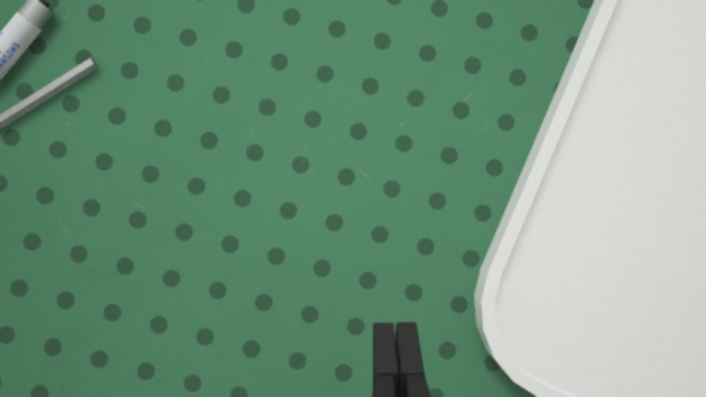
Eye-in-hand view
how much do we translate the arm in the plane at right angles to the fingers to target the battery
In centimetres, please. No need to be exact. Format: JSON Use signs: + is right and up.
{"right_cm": -15, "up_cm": 8}
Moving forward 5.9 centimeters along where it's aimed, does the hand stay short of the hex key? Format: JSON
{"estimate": true}
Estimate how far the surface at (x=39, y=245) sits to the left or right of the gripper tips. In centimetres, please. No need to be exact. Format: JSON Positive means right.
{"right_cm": -15}
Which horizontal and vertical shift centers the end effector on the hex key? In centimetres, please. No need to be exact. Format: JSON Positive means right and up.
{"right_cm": -15, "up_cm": 6}
